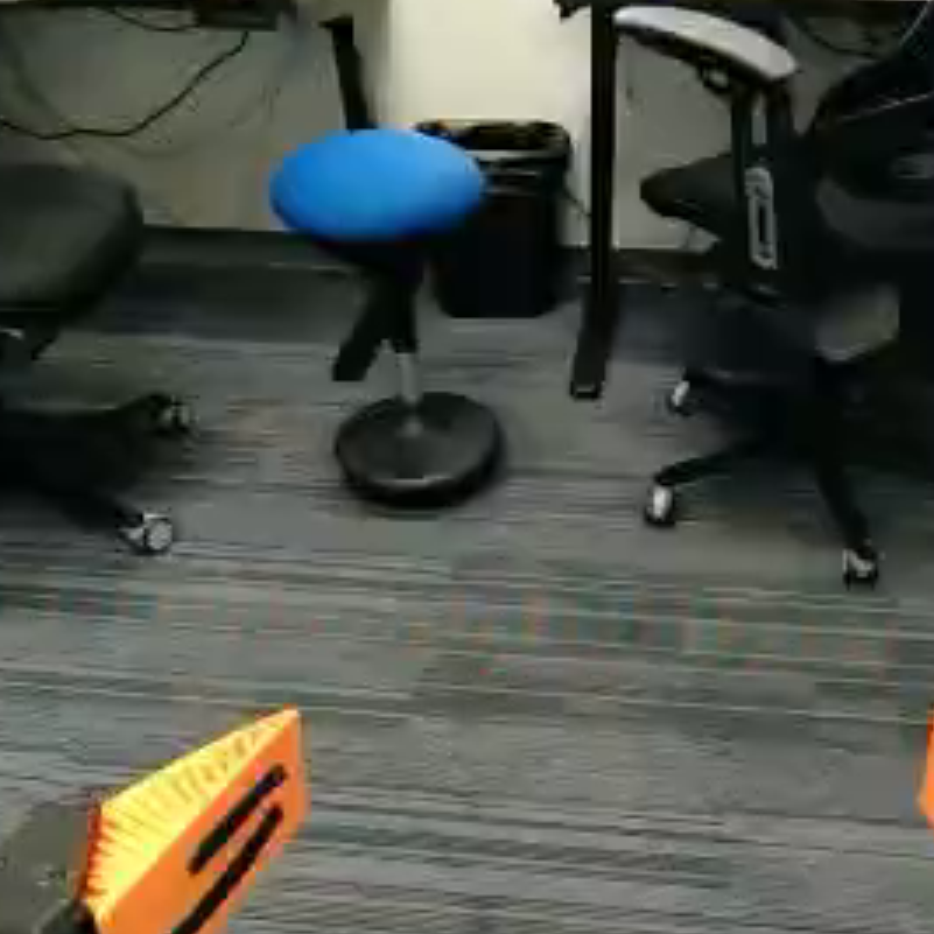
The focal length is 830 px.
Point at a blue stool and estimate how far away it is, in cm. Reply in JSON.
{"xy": [372, 194], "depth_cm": 119.9}
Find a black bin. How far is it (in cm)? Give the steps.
Location: (498, 271)
Edge pixels: (494, 124), (494, 316)
Apparent span = 316 - 124 = 192 px
Actual span ≈ 44.9 cm
Distance = focal length * actual span / apparent span = 830 * 44.9 / 192 = 194.1 cm
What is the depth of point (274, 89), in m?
2.049
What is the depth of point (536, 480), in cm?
163.8
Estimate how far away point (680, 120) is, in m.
2.004
